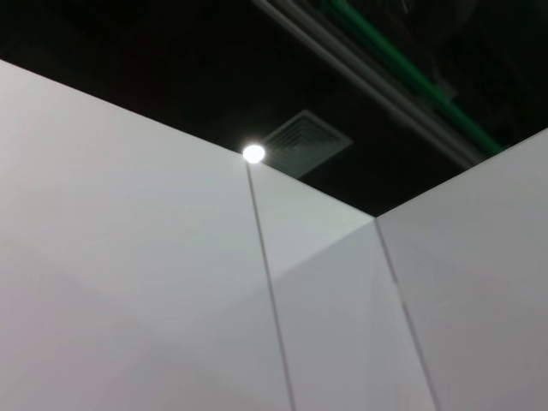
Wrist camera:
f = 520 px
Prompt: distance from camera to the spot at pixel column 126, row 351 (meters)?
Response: Its depth is about 0.528m.

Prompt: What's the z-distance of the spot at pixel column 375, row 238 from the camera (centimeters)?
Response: The camera is 105.6cm from the spot at pixel column 375, row 238.

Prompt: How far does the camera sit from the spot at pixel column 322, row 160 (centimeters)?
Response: The camera is 295.2cm from the spot at pixel column 322, row 160.

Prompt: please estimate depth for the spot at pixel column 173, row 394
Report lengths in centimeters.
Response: It's 54.3cm away.

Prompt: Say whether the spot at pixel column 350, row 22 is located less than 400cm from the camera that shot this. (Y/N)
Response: Y

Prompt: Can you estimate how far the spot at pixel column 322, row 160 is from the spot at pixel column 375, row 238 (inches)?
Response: About 75.9in, straight-line.

